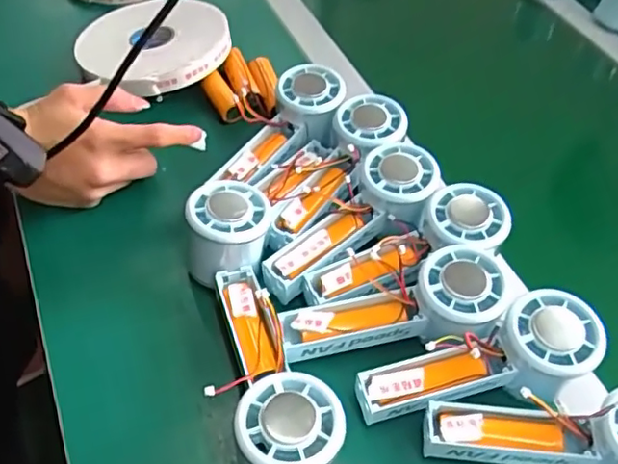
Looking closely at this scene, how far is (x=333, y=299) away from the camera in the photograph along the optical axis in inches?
15.60

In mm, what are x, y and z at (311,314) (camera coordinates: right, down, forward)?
(2, 53, 387)

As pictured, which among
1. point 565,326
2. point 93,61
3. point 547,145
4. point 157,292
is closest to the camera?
point 565,326

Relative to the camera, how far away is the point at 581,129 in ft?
4.305

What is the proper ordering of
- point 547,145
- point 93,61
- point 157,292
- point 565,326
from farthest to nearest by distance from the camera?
point 547,145 → point 93,61 → point 157,292 → point 565,326

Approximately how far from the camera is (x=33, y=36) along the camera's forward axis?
60.5 cm

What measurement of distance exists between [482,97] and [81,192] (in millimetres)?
1162

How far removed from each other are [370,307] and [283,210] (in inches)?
3.85

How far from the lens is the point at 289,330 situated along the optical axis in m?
0.384

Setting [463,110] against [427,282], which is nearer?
[427,282]

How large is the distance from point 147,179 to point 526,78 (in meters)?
1.079

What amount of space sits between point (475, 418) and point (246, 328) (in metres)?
0.148

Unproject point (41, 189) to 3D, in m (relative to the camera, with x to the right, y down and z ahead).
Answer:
(-0.195, -0.031, 0.439)

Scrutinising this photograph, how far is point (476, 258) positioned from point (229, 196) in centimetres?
16.9

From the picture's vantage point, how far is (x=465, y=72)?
1.401 m

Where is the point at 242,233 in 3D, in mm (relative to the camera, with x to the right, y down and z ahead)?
(-44, 1, 391)

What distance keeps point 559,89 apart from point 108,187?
1.136 m

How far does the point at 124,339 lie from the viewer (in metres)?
0.422

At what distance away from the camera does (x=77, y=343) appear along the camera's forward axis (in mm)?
425

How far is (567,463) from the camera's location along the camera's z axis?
348 mm

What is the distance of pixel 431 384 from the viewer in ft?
1.182

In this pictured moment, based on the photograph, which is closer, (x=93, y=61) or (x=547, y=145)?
(x=93, y=61)

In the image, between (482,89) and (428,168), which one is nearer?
(428,168)
